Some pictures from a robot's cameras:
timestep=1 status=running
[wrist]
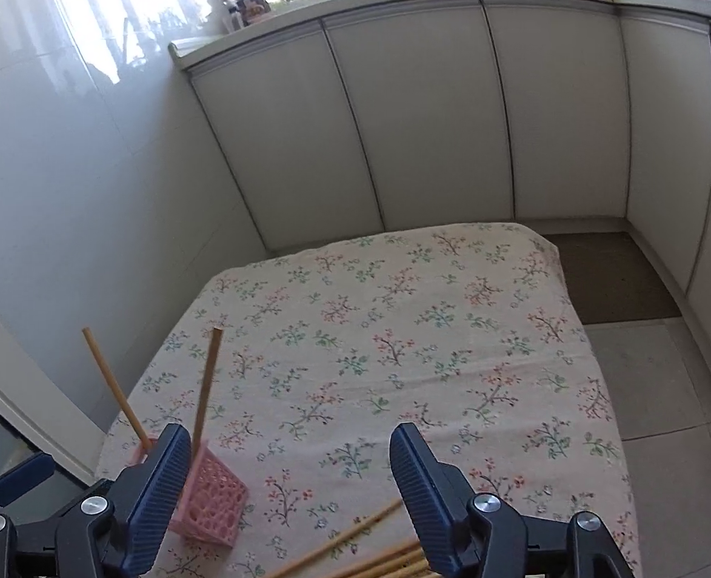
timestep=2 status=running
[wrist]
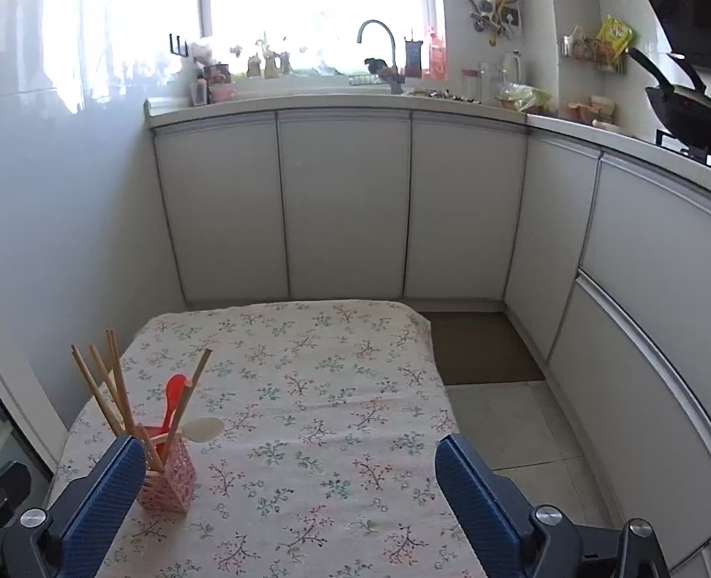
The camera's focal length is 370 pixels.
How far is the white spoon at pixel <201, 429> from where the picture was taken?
0.482 m.
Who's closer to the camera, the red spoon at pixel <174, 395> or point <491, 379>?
The red spoon at pixel <174, 395> is closest.
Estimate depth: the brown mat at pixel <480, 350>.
Roughly 1.234 m from the viewpoint.
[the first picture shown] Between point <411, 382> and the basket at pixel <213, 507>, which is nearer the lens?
The basket at pixel <213, 507>, it seems.
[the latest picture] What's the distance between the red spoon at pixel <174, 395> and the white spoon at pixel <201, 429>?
Straight line: 0.136 m.
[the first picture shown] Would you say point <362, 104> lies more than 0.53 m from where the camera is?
yes
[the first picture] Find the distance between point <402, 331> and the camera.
Approximately 0.470 m.
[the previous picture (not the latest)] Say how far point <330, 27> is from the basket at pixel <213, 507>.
About 0.989 m, straight-line.
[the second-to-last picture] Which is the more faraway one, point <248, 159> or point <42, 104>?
Point <248, 159> is further.
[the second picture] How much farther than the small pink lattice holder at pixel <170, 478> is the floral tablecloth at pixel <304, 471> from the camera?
0.117 m, approximately.
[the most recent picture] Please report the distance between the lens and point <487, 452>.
Roughly 0.857 m from the viewpoint.
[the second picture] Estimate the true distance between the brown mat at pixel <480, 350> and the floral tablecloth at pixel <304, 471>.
0.927 m or so.
